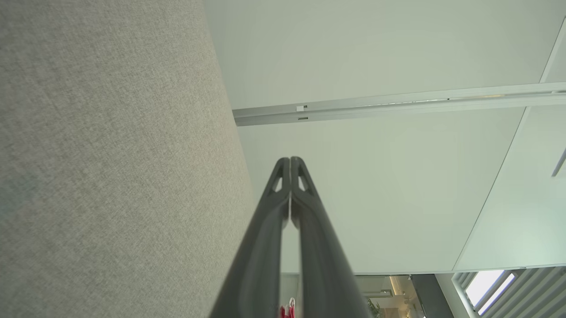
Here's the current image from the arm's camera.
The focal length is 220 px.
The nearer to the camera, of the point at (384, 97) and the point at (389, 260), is the point at (384, 97).
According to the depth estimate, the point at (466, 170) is 78.0 cm from the camera.
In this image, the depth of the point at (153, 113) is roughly 19.4 cm.
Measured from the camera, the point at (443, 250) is 102.6 cm away.
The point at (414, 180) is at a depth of 83.3 cm.
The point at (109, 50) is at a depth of 15.4 cm.
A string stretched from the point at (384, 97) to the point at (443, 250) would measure 87.4 cm.
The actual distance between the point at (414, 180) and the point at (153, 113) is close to 90.7 cm.
